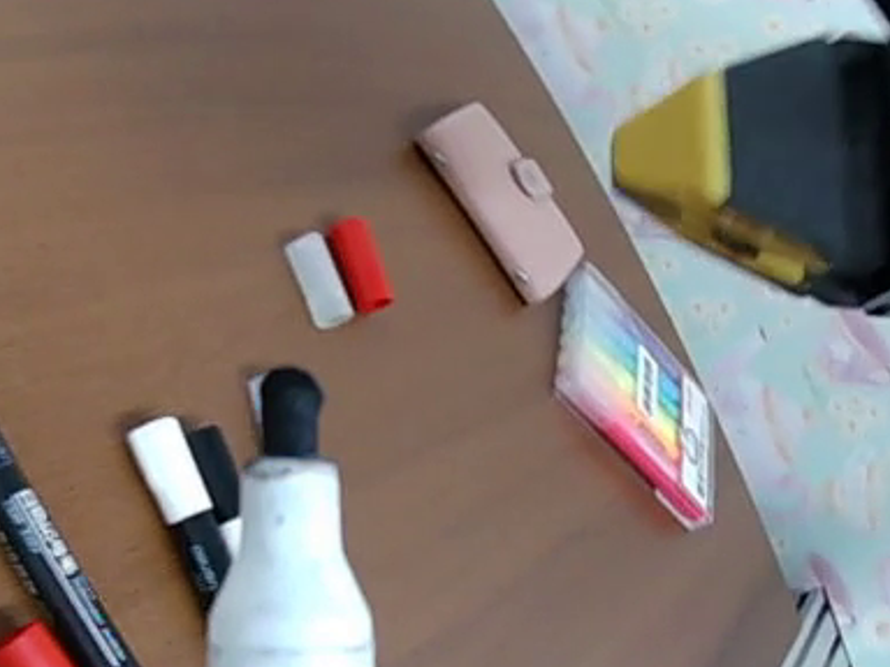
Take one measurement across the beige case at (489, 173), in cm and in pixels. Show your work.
True span: about 10.8 cm
Edge pixels: (448, 113), (564, 281)
Span in the image = sqrt((564 - 448)^2 + (281 - 113)^2) = 204 px
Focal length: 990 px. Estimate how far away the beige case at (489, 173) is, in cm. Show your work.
Depth = focal length * true span / span in the image = 990 * 10.8 / 204 = 52.4 cm
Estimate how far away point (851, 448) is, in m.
0.615
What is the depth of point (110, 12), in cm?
37.7
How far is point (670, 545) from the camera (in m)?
0.510
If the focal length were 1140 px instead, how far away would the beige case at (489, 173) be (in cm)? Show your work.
Depth = focal length * true span / span in the image = 1140 * 10.8 / 204 = 60.4 cm
